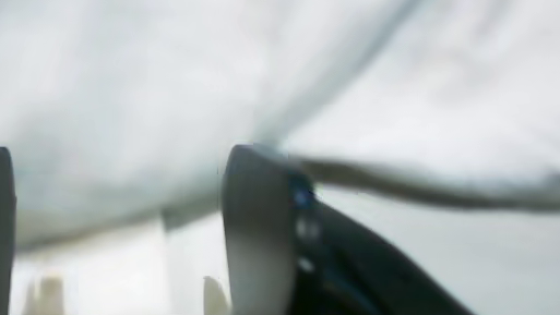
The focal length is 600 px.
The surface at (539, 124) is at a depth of 8 inches.
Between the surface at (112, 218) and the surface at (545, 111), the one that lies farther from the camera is the surface at (545, 111).
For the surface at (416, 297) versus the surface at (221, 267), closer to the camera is the surface at (416, 297).
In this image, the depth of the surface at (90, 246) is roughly 7 inches.
